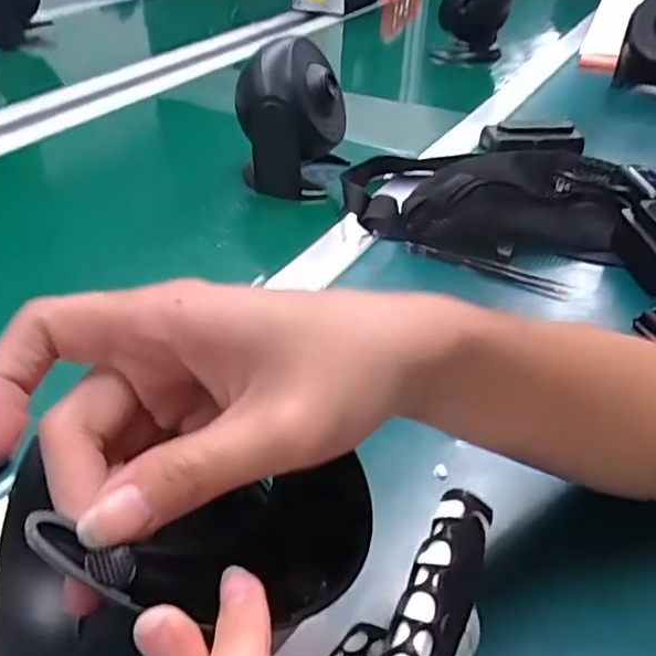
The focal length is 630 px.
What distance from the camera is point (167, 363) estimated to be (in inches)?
6.42

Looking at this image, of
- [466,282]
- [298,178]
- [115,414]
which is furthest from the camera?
[298,178]

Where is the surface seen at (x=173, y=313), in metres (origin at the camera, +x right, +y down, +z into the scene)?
(-0.039, -0.004, 0.157)

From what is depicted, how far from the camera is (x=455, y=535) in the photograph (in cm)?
18.5

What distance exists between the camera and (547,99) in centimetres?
84.5

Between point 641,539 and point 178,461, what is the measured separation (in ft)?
0.85

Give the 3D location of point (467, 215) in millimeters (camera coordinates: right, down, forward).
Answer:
(116, -94, 530)

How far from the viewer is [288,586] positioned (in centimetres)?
17.3

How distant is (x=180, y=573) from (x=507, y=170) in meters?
0.56

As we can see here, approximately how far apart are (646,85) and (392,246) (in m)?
0.58

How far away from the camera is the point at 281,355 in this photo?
16.0 cm

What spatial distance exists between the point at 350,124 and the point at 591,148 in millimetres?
377

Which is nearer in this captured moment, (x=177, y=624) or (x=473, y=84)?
(x=177, y=624)

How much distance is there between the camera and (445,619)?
162mm

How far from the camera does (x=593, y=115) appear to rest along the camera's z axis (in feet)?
2.90

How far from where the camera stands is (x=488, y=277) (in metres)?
0.50

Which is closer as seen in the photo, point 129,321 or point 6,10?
point 129,321

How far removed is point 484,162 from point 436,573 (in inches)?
20.34

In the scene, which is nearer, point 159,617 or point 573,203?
point 159,617

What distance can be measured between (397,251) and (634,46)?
1.928ft

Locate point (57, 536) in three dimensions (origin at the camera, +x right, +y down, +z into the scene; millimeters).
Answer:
(-63, 49, 145)

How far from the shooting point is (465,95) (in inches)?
41.36

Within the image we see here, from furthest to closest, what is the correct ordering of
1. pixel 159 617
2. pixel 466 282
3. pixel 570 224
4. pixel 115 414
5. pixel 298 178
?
pixel 298 178 > pixel 570 224 > pixel 466 282 > pixel 115 414 > pixel 159 617
